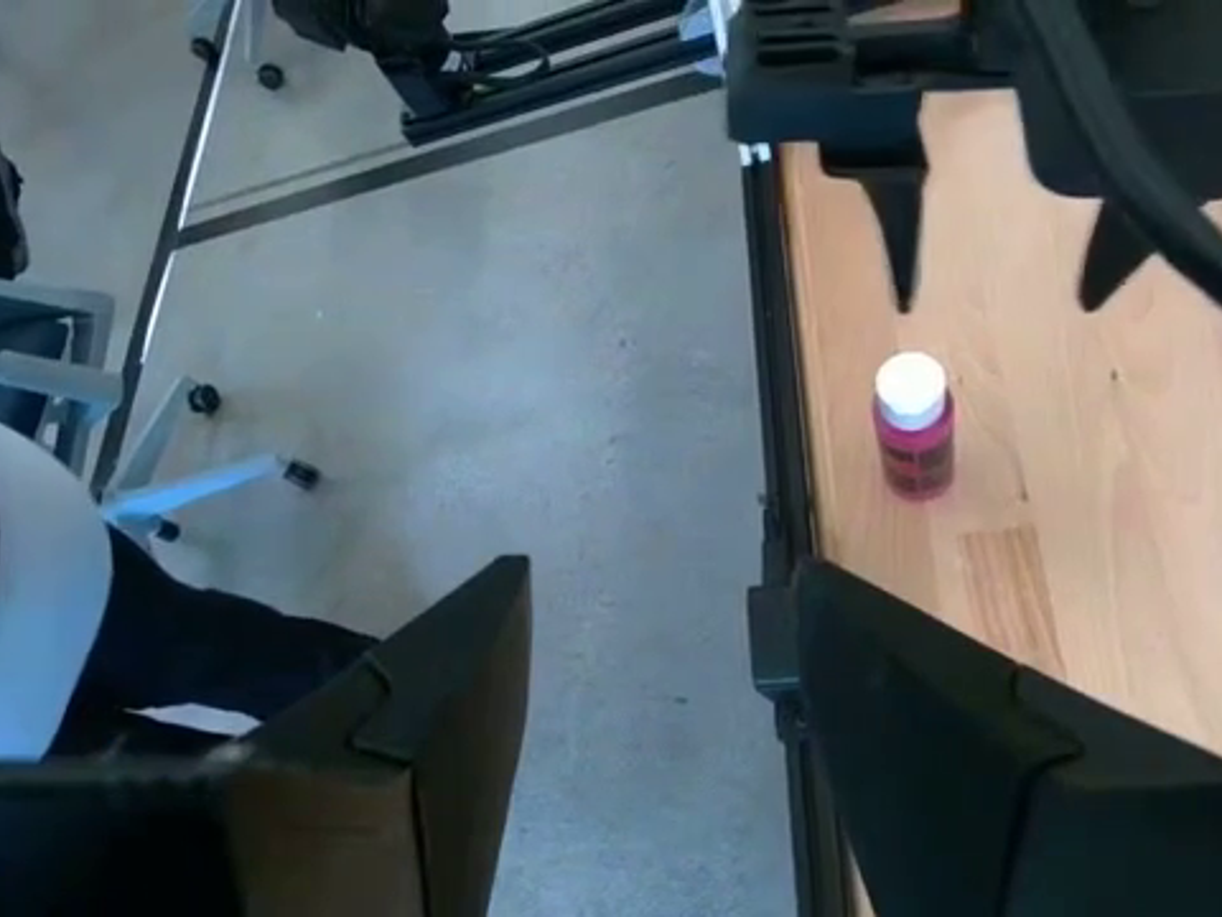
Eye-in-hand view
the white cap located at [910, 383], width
2.7 centimetres

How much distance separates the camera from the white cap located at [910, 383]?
33.6 centimetres

